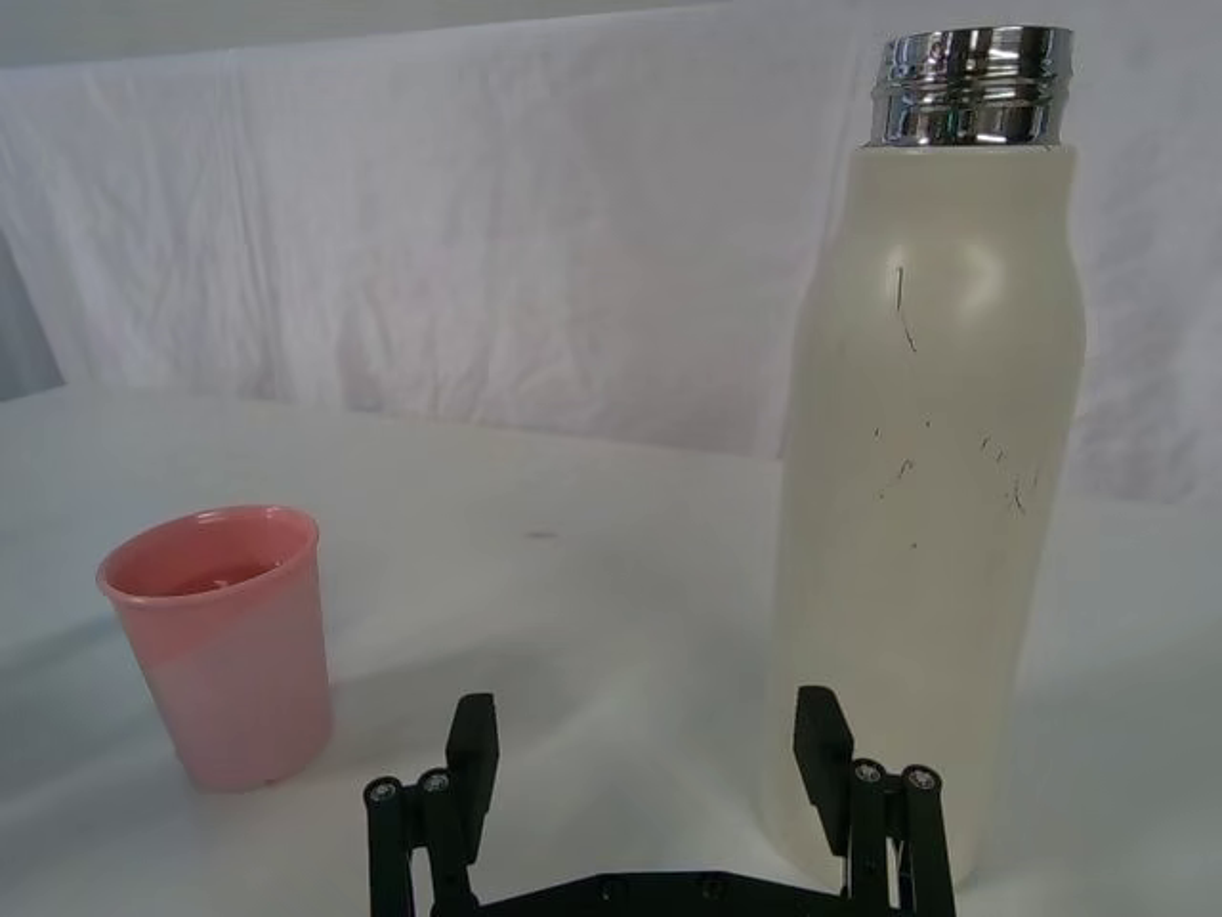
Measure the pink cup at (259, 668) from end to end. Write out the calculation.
Real size: about 10.1 cm
Edges: (188, 514), (306, 767)
Apparent size = sqrt((306 - 188)^2 + (767 - 514)^2) = 279 px
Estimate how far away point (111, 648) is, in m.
0.341
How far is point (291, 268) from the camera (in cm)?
71.2
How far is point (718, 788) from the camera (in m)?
0.258
